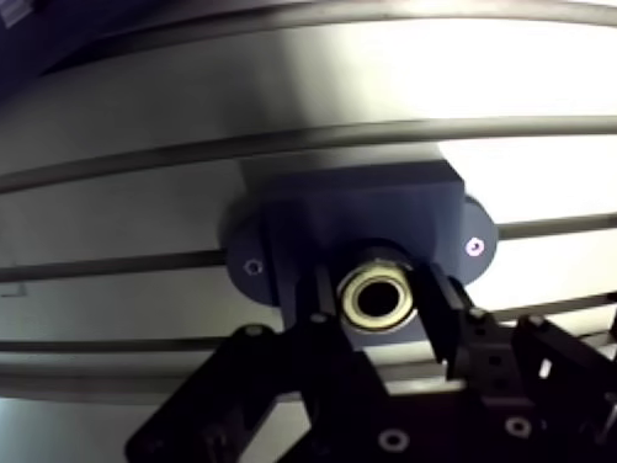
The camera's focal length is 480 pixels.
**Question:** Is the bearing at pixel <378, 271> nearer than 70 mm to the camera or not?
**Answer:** No

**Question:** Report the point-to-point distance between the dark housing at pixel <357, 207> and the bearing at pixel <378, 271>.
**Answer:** 25 mm

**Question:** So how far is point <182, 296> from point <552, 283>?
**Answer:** 185 mm

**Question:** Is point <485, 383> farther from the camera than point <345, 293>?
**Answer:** No

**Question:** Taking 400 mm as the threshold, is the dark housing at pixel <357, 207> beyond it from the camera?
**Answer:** No

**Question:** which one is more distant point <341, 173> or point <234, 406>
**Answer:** Point <341, 173>

